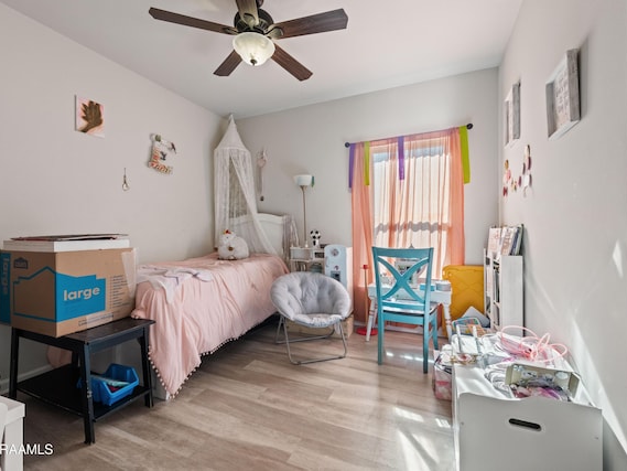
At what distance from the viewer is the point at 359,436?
5.13ft

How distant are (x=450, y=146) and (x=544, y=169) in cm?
146

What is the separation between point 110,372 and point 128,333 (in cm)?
49

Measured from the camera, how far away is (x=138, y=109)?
2.90 m

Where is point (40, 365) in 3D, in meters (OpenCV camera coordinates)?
(-2.11, 1.00, 2.18)

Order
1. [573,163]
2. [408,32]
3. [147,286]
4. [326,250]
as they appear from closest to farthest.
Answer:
1. [573,163]
2. [147,286]
3. [408,32]
4. [326,250]

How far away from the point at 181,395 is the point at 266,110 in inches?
132

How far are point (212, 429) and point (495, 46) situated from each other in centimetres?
367

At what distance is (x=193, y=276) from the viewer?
2171mm

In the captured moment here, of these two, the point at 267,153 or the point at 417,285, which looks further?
the point at 267,153

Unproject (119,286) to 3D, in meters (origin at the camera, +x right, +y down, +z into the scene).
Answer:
(-1.23, 0.32, 1.80)

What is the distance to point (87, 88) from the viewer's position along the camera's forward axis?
2.45 metres

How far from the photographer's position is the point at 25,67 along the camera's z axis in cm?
208

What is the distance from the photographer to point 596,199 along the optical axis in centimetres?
111

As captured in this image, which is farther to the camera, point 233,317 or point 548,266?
point 233,317

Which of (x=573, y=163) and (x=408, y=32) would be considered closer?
(x=573, y=163)

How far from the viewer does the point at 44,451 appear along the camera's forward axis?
1436 mm

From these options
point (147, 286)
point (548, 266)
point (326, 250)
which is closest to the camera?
point (548, 266)

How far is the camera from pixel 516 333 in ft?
6.72

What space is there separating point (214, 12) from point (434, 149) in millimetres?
2341

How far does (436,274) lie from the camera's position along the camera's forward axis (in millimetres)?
3107

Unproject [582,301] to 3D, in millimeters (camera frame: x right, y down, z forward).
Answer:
(1107, 272, 1217)

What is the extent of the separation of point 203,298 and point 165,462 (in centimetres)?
100
